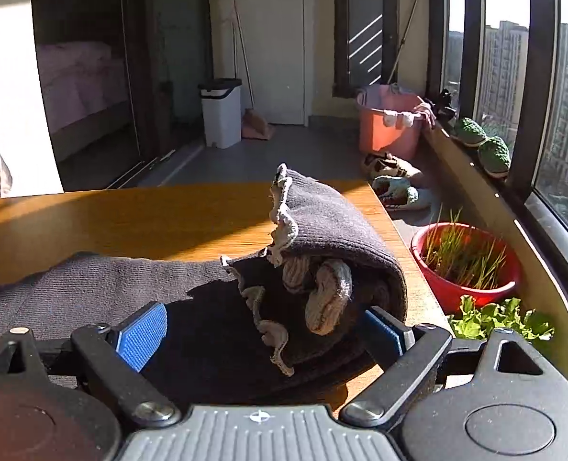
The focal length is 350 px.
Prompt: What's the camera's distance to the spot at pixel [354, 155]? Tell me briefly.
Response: I'd say 1.966 meters.

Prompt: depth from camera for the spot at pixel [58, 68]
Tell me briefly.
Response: It's roughly 1.500 meters from the lens.

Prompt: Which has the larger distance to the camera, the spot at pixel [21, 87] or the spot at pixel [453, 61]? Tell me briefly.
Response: The farther one is the spot at pixel [453, 61].

